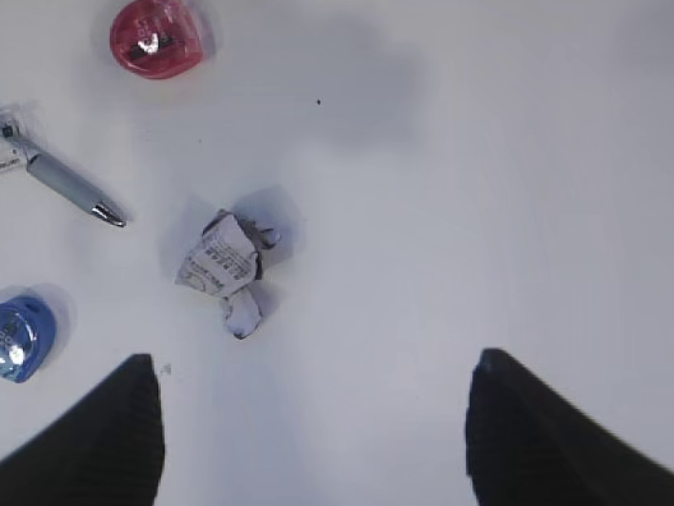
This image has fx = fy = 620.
How far away does point (x=506, y=247) sit from the point where this was shot (cm)? -> 32.2
Determine whether point (x=286, y=283) is located at a distance greater than 21 cm from the camera. -> yes
How much is the distance from point (x=24, y=334) to point (x=418, y=88) (cm)? -> 23.5
